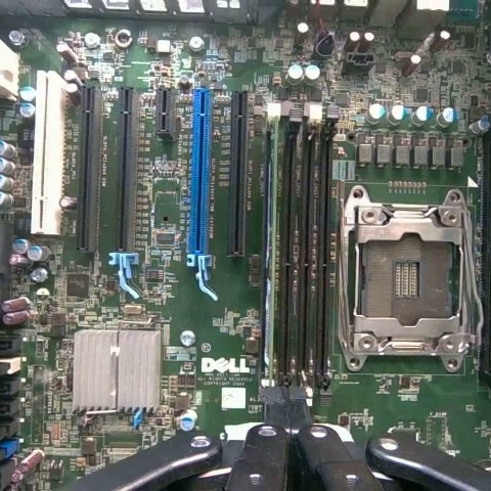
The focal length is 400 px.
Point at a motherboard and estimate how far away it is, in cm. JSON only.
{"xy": [193, 338], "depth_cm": 22.6}
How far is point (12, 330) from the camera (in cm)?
22.3
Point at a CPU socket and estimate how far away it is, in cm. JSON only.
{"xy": [408, 278], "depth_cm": 22.9}
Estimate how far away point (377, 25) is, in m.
0.23
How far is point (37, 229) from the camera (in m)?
0.21
